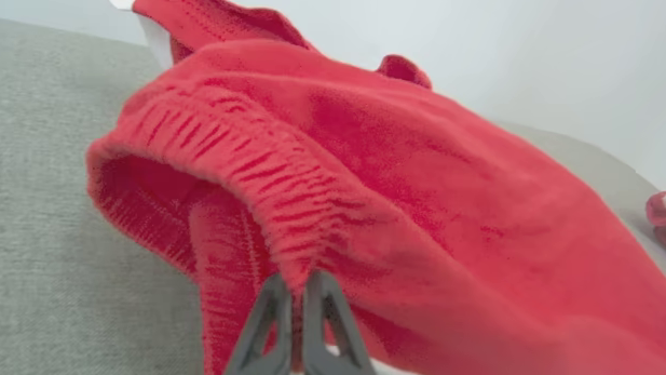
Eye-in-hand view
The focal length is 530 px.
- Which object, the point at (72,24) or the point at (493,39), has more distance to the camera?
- It would be the point at (493,39).
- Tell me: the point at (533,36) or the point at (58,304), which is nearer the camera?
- The point at (58,304) sits closer.
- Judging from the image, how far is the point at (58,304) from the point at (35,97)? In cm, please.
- I get 12.3 centimeters.
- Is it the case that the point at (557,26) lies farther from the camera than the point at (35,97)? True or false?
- True
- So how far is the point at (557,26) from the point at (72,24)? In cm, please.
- Best guess: 58.5 centimeters.
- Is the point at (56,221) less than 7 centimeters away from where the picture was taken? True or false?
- False
